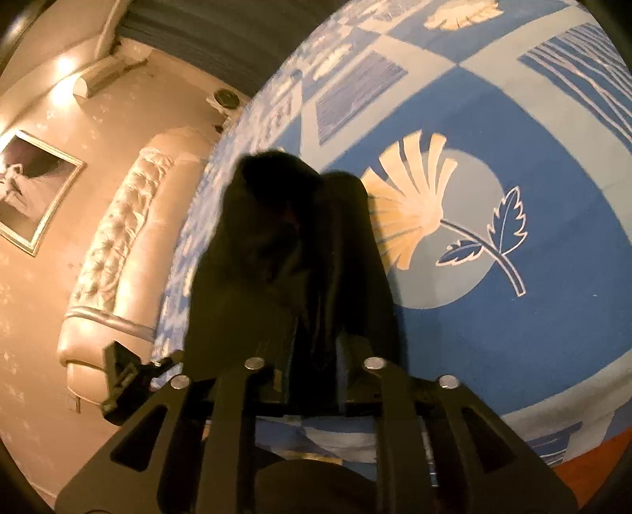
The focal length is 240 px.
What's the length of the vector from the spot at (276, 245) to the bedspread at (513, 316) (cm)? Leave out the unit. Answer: 12.5
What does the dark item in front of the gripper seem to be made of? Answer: Soft fabric
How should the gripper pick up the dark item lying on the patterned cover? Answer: Pinch a fold of it gently and lift straight up so the cover underneath isn't pulled along.
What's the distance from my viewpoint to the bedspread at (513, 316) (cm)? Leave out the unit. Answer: 7.9
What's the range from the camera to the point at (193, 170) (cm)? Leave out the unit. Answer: 150.7
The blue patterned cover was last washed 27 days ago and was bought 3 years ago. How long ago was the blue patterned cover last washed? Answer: 27 days ago
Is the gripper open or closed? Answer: It looks open
